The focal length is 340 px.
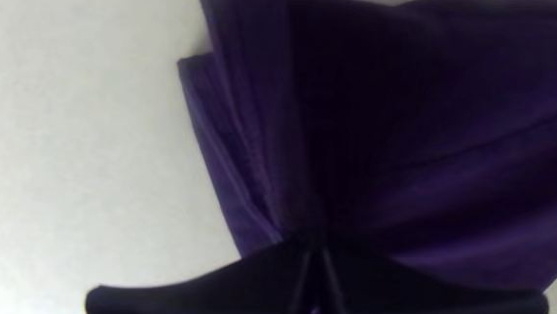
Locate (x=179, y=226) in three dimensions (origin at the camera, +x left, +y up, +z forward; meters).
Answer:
(0.039, -0.027, 0.126)

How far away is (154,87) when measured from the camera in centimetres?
12.7

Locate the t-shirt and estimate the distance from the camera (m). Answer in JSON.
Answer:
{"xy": [473, 116], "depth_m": 0.127}

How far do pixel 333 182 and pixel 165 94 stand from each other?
0.074 metres

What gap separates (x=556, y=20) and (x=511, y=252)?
140 mm

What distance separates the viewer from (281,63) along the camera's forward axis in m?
0.123

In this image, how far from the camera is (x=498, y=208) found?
12.7 centimetres

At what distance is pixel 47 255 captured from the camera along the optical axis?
11.9 centimetres

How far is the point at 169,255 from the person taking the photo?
0.125 meters

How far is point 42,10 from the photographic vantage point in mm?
122

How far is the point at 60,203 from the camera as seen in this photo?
121mm

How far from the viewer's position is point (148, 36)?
12.7 cm

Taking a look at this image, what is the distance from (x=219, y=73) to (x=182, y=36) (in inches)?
0.96

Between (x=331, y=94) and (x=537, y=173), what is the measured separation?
0.110 meters

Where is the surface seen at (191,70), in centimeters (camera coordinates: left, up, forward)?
(3.5, 3.4, 12.6)
